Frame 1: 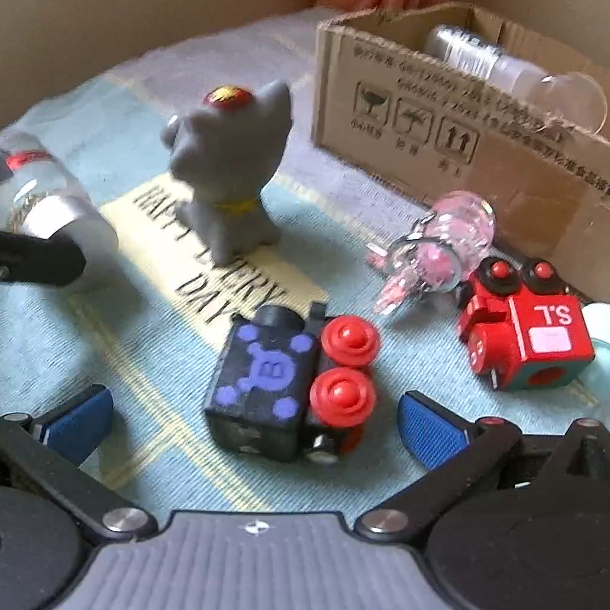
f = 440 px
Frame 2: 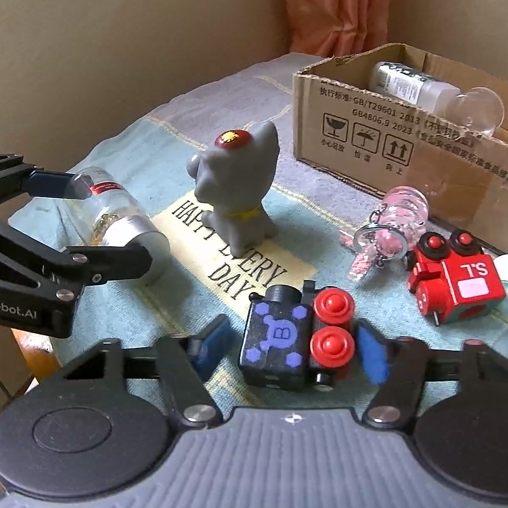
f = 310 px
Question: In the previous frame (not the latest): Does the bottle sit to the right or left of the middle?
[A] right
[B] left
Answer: A

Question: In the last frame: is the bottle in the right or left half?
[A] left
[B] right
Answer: B

